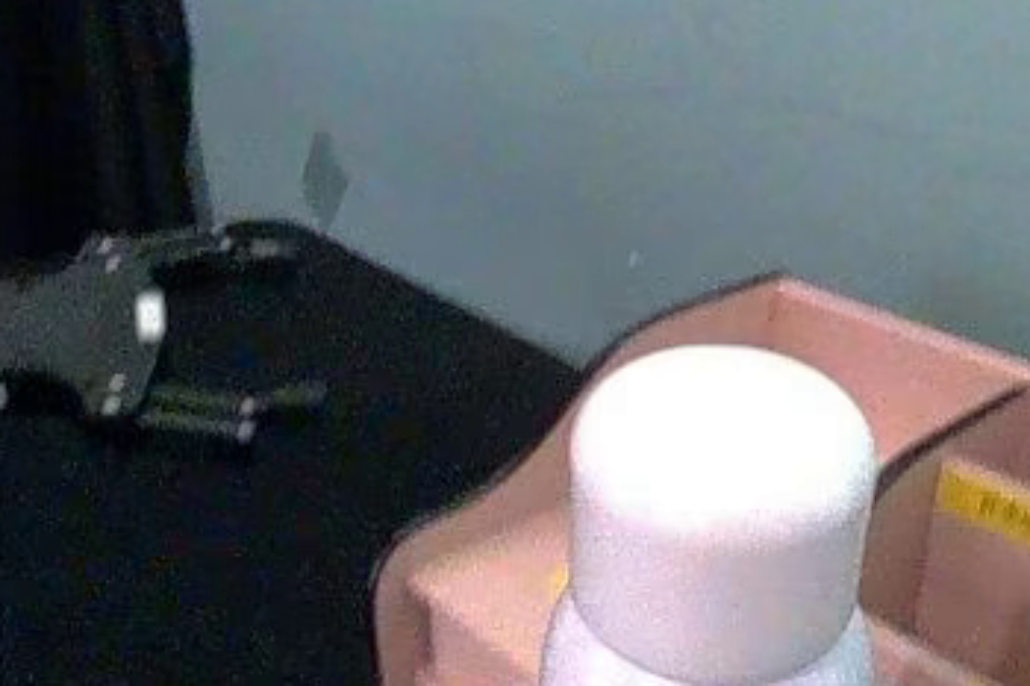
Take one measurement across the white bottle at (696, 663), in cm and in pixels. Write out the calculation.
Physical size ≈ 3.7 cm
Opposite edges: (542, 662), (869, 666)
Size in pixels = sqrt((869 - 542)^2 + (666 - 662)^2) = 327 px
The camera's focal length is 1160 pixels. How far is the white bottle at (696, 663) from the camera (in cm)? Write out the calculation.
Distance from the camera = focal length * physical size / size in pixels = 1160 * 3.7 / 327 = 13.1 cm
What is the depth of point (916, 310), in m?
0.506
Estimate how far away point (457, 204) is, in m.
0.749
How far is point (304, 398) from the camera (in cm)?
40.0
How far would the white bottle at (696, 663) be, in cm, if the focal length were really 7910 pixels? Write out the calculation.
Distance from the camera = focal length * physical size / size in pixels = 7910 * 3.7 / 327 = 89.5 cm
